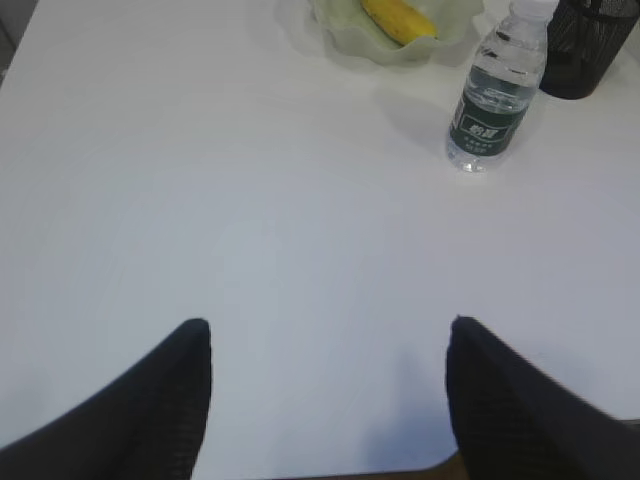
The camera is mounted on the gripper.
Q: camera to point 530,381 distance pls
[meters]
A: 0.088 m
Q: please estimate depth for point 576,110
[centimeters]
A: 54.5 cm
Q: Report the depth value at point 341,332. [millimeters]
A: 388 mm
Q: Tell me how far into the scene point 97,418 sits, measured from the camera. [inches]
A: 3.0 in
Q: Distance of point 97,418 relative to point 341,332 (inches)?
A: 12.6 in
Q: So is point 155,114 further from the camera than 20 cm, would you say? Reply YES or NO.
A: YES
